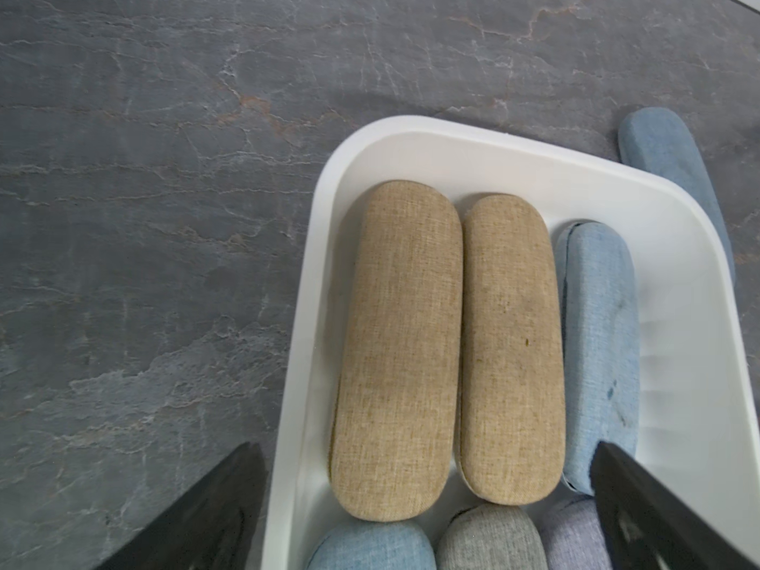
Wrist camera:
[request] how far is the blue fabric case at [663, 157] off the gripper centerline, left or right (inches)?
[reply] right 7.4 inches
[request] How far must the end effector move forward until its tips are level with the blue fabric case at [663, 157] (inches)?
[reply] approx. 9.0 inches
